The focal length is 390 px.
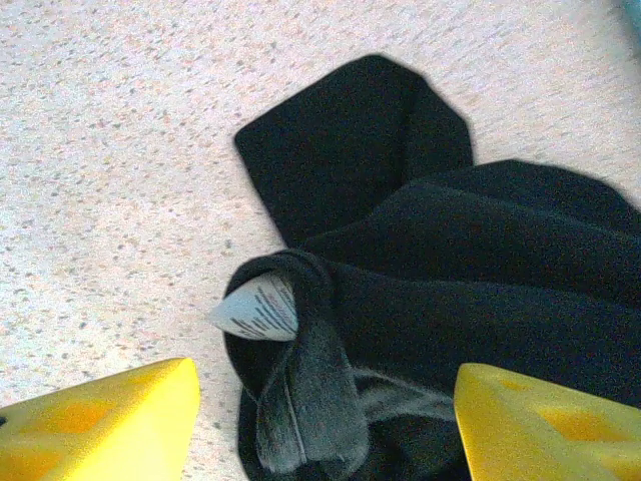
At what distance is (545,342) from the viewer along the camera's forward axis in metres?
0.11

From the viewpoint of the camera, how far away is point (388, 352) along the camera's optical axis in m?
0.11

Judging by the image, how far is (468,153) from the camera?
264 mm

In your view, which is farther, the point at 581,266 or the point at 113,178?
the point at 113,178

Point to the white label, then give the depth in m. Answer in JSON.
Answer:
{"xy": [256, 309], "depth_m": 0.146}

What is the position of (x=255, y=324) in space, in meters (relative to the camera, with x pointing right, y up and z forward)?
(-0.025, -0.032, 0.149)

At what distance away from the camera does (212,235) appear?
240 millimetres

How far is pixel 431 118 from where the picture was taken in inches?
10.51

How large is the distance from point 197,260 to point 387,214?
0.404 ft

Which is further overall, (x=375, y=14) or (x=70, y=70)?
(x=375, y=14)

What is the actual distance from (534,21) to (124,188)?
1.045ft

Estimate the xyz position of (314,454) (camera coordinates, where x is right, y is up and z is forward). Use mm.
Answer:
(-1, -59, 107)

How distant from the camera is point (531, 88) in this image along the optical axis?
282mm

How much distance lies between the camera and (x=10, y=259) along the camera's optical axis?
226mm

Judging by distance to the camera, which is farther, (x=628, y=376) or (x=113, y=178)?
(x=113, y=178)

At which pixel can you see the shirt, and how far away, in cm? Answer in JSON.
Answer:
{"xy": [451, 260], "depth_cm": 15.5}

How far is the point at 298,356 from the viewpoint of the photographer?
108mm

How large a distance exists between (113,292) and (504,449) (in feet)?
0.73

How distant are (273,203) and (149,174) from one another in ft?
0.26
